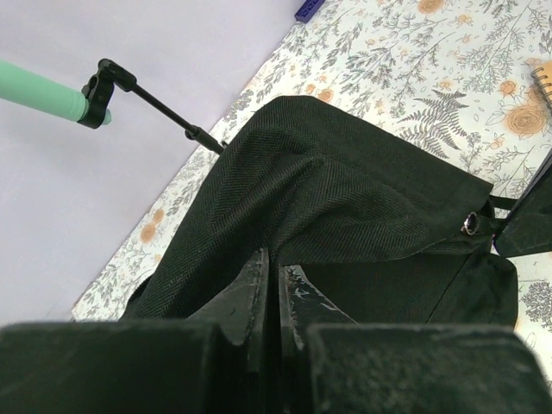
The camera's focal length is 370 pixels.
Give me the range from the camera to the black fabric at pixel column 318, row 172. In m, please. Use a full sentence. The black fabric at pixel column 318, row 172 has a depth from the camera of 0.14 m.
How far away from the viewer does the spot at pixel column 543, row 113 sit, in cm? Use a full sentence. The camera sees the spot at pixel column 543, row 113 at a depth of 46 cm.
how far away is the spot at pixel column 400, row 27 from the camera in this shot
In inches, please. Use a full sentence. The distance from the camera to the spot at pixel column 400, row 27 is 24 in.
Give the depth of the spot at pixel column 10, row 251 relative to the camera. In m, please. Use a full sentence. Along the camera's viewing axis, the spot at pixel column 10, row 251 is 0.62 m out.
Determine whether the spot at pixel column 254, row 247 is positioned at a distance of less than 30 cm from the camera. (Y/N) Y
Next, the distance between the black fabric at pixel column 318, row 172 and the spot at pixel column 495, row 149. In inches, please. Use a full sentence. The segment joining the black fabric at pixel column 318, row 172 and the spot at pixel column 495, row 149 has a length of 17 in.
